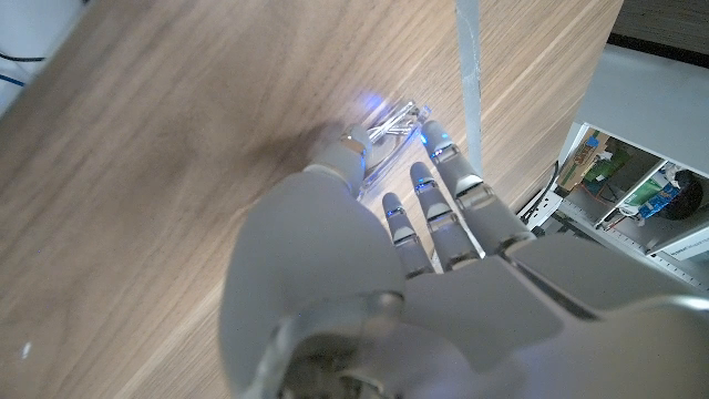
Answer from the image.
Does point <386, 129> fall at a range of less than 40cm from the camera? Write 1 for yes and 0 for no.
1

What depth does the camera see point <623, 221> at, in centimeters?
173.1cm

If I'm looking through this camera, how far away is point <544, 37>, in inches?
8.8in

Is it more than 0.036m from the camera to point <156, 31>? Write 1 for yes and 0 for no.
1

